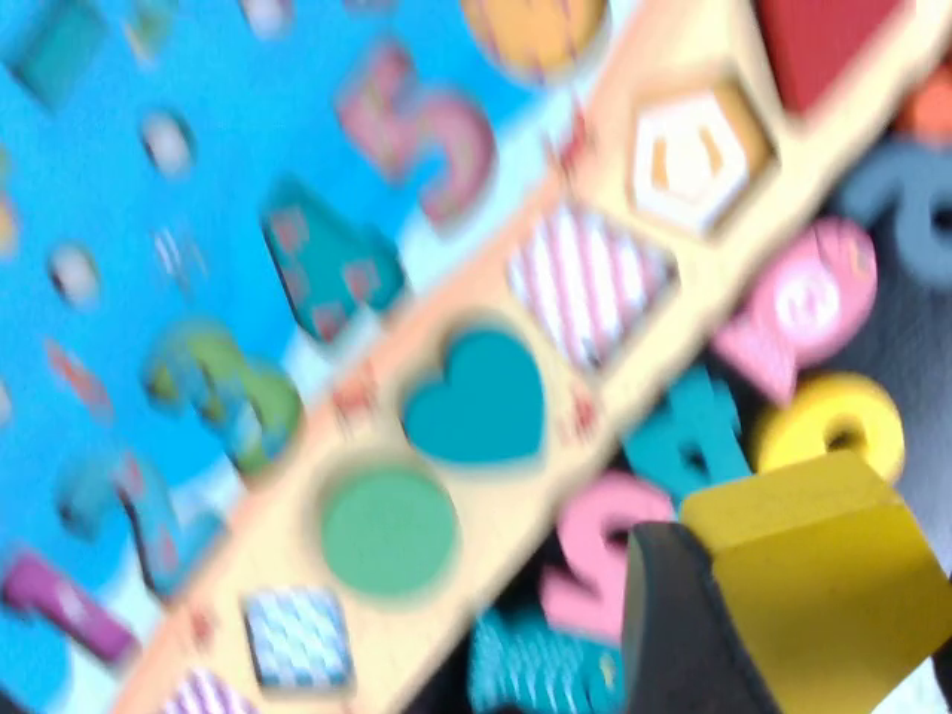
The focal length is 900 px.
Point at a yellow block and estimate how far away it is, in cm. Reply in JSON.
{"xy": [803, 545], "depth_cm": 10.3}
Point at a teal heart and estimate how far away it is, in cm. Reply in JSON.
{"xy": [481, 397], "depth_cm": 21.2}
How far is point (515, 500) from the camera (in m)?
0.215
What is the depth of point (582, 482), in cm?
21.4
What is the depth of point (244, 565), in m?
0.220
